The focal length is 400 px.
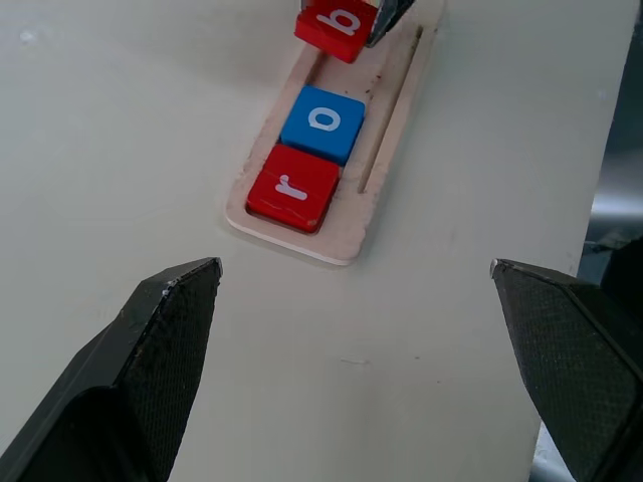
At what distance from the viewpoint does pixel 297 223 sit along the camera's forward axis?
0.158 m

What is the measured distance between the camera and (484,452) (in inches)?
5.51

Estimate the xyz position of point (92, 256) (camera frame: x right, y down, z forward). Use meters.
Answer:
(-0.092, 0.006, 0.159)

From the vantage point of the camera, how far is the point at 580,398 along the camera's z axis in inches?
2.69

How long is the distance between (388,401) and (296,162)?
10.1 centimetres

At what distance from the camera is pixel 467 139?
187 millimetres

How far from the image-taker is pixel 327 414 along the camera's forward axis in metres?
0.142

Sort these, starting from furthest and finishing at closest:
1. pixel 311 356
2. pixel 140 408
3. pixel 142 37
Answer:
pixel 142 37, pixel 311 356, pixel 140 408

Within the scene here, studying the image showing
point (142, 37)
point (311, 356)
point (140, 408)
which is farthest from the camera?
point (142, 37)

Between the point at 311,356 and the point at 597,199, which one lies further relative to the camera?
the point at 597,199

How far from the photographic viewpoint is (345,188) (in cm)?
16.8

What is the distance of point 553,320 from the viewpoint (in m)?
0.076

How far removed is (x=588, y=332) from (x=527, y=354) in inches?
0.85

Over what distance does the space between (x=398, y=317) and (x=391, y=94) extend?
0.343 ft

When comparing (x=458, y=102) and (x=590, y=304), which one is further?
(x=458, y=102)

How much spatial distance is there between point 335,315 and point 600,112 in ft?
0.558

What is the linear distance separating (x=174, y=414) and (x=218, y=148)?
0.132 metres

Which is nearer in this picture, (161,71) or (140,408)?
(140,408)

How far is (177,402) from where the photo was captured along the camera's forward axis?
73 millimetres

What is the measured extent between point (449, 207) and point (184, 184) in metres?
0.116

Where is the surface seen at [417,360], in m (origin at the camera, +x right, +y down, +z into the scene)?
(0.037, 0.045, 0.151)

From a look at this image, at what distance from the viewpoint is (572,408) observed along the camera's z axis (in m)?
0.071

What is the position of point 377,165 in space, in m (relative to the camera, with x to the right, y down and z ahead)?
(0.024, -0.034, 0.173)
